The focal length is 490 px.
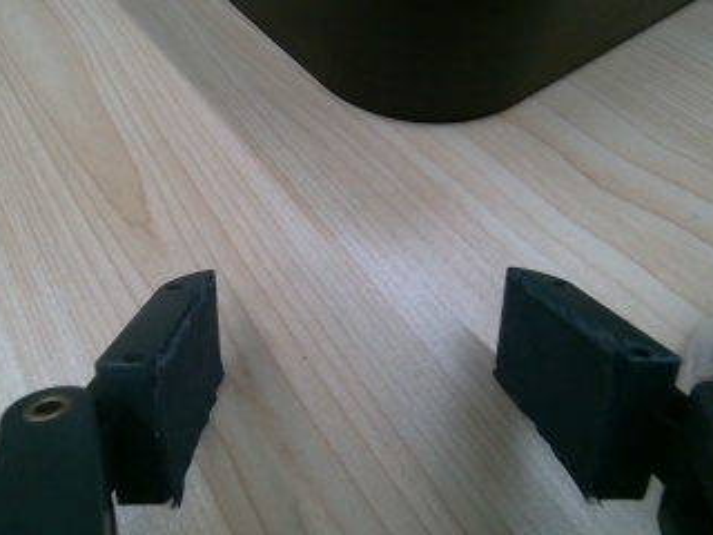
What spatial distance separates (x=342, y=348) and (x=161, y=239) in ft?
0.178

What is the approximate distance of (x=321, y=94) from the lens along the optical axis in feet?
0.494

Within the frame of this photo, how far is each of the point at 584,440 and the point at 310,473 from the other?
1.97 inches

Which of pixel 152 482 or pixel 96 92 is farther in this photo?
pixel 96 92

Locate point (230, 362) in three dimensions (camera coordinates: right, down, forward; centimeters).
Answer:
(-2.8, 2.1, 10.5)

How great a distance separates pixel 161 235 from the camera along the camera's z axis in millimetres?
121

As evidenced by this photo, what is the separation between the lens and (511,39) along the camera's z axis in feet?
0.410

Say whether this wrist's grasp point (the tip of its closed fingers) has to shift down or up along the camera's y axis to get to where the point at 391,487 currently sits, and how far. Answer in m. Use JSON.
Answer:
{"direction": "down", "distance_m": 0.036}

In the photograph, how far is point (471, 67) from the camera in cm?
13.0

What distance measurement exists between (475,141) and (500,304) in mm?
53

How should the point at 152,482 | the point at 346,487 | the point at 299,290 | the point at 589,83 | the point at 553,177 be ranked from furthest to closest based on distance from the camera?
the point at 589,83 > the point at 553,177 > the point at 299,290 > the point at 346,487 > the point at 152,482

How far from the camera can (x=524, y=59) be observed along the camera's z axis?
0.134 metres

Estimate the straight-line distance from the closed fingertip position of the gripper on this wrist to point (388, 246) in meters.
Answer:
0.018

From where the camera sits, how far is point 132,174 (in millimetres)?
130

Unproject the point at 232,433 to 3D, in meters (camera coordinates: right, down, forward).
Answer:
(-0.025, 0.034, 0.097)

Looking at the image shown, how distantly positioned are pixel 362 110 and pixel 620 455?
0.372 ft

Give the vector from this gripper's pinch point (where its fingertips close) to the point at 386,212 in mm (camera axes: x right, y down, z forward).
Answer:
(8, -21, 15)

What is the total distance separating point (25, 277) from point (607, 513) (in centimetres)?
13.2

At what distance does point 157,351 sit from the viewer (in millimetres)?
62

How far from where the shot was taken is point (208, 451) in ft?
0.312

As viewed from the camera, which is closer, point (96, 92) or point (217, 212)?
point (217, 212)

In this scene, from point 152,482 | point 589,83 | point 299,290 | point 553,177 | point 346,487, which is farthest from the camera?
point 589,83

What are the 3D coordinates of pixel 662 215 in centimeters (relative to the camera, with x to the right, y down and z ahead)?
(8.0, -1.4, 13.3)

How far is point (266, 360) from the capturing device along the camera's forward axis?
0.346ft

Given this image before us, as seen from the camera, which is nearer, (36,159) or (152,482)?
(152,482)

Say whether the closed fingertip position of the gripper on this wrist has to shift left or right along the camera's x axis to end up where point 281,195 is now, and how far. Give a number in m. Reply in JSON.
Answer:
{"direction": "left", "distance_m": 0.020}

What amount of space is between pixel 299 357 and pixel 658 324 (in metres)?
0.083
